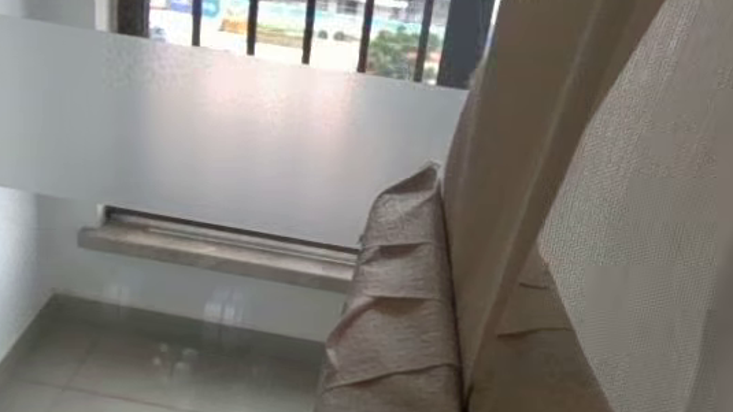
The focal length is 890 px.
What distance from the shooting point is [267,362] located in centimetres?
206.9

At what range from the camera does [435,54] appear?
74.97 inches

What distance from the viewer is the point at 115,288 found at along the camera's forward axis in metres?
2.083

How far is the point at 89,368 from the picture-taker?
1970mm

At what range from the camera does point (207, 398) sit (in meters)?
1.950

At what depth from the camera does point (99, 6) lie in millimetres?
1831

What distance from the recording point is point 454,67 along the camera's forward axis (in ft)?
6.272

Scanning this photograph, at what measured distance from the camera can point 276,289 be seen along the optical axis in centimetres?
202.8

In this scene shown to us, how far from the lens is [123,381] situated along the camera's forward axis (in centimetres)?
195.3
